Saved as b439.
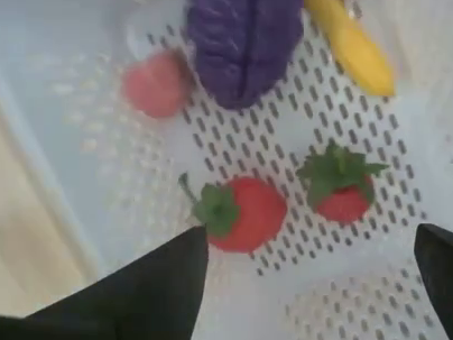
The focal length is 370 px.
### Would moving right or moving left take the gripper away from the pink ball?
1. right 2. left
1.

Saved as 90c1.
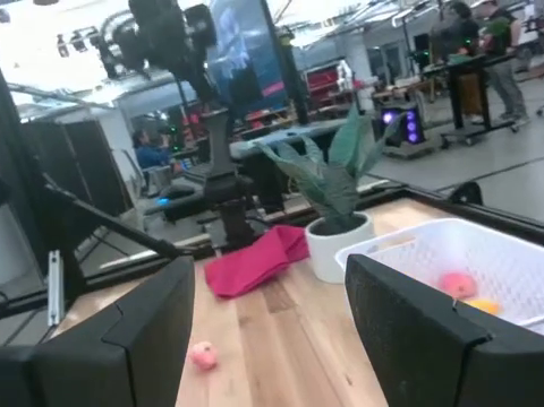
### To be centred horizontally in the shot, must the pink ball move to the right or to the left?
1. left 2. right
1.

